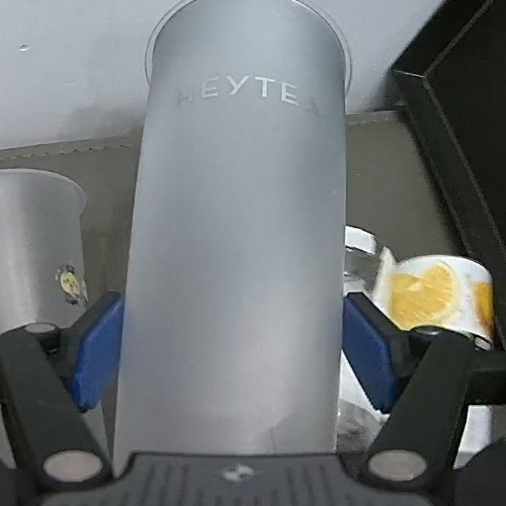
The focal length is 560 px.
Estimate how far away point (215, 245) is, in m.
0.12
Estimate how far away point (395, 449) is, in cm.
6.4
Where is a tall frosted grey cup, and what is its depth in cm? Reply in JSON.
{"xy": [237, 240], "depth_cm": 11.8}
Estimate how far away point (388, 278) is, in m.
0.27
